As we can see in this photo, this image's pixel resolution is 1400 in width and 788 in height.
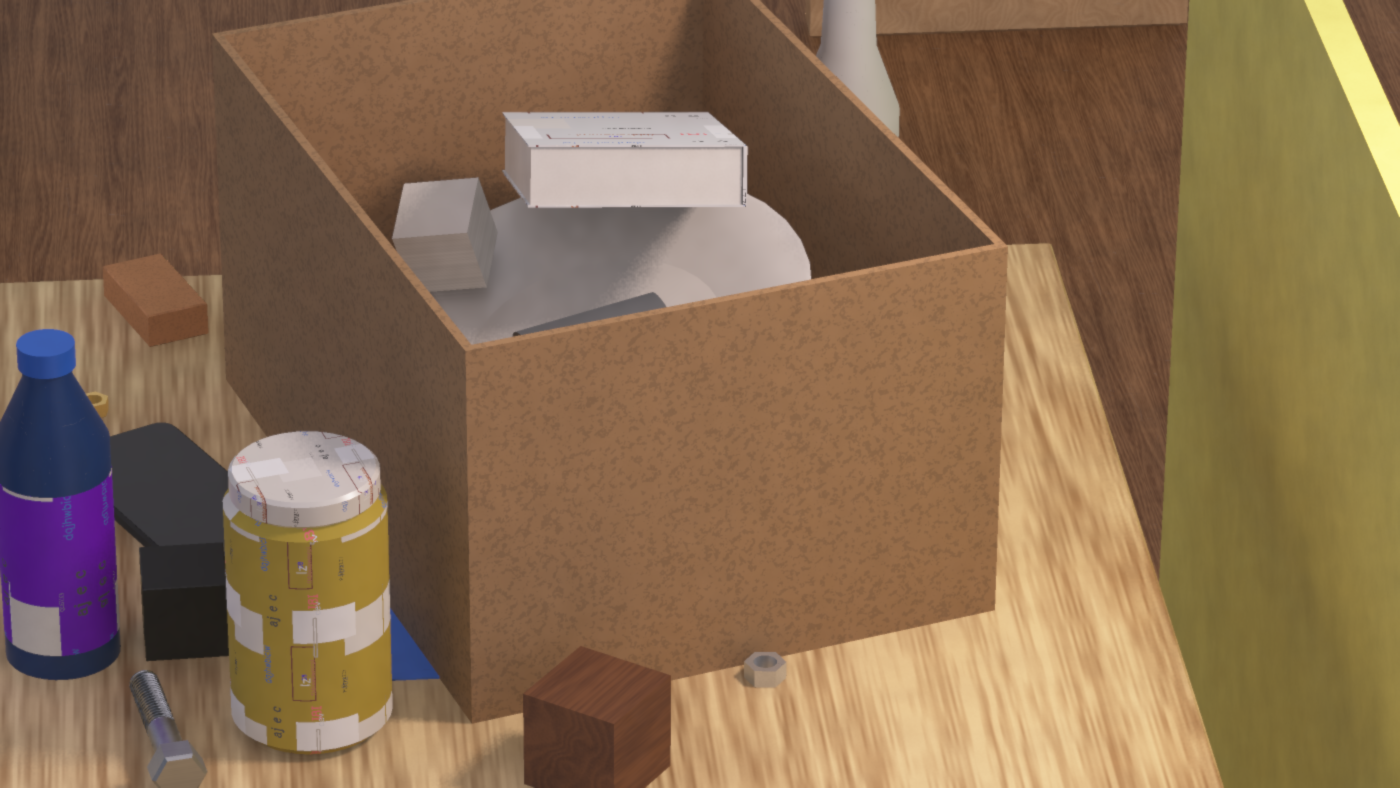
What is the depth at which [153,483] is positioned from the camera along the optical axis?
3.115m

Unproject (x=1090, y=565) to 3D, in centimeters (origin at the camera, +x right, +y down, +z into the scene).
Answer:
(21.3, 9.3, 305.8)

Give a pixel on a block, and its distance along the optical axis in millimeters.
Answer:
(446,233), 3085 millimeters

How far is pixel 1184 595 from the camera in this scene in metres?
3.436

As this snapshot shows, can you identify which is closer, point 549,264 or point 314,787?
point 314,787

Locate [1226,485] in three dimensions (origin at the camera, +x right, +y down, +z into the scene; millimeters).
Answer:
(307, 53, 3274)

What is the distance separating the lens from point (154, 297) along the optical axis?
3.280 metres

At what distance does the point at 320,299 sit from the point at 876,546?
0.331m

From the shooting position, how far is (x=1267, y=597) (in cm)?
315.8

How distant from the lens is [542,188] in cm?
299.0

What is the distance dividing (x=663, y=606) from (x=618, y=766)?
0.417 feet

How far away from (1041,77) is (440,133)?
2.243m

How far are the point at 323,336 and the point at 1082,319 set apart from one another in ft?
6.583

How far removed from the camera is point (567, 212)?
315.4cm

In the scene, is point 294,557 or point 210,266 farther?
point 210,266

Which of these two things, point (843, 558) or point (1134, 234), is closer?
point (843, 558)

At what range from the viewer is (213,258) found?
5.061 m

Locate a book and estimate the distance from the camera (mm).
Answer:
(624,160), 2993 mm

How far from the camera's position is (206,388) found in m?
3.227
